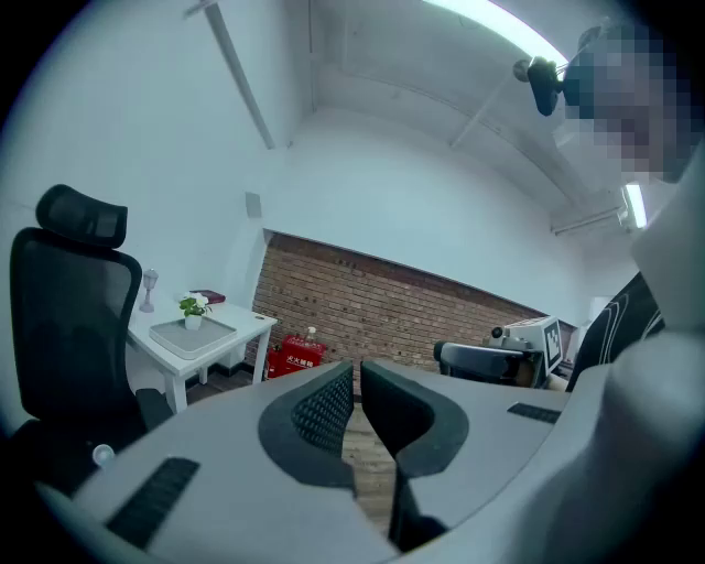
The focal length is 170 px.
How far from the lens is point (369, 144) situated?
1420mm

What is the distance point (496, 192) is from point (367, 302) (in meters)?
2.12

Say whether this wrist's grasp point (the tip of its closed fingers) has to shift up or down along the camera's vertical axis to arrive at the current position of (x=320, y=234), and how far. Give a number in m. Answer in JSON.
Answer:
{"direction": "up", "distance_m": 0.447}

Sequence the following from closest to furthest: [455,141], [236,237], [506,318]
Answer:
[236,237], [455,141], [506,318]

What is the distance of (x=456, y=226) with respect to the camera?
1478mm

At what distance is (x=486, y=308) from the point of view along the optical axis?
1619 mm

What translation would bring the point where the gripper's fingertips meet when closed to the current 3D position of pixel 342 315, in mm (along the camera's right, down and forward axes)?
(-112, 270, 1379)

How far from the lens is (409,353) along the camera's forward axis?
1.53 meters

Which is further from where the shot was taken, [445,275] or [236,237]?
[445,275]

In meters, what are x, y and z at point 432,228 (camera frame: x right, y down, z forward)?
(0.750, -0.492, 1.453)

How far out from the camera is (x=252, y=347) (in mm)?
1414

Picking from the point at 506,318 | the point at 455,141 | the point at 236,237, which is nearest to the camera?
the point at 236,237

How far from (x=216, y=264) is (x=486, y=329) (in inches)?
108.42

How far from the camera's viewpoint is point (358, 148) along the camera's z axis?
4.625ft

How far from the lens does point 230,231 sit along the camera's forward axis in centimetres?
110.2

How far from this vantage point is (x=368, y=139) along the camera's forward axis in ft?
4.66

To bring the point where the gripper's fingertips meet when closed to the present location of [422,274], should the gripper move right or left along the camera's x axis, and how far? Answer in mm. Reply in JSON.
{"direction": "right", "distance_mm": 671}

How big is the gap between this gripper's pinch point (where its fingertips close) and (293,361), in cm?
139.2

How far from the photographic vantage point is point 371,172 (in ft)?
4.64

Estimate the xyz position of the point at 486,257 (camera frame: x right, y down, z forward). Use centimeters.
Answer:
(143.8, -24.9, 150.7)

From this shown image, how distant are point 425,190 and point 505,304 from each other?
1.70 meters

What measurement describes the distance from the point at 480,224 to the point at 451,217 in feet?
1.36

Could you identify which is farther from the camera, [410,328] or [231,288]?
[410,328]

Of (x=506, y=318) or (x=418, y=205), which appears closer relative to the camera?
(x=418, y=205)

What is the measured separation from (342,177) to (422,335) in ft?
5.60

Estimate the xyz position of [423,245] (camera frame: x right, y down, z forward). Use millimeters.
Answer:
(645, -324, 1442)

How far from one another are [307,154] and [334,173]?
1.166ft
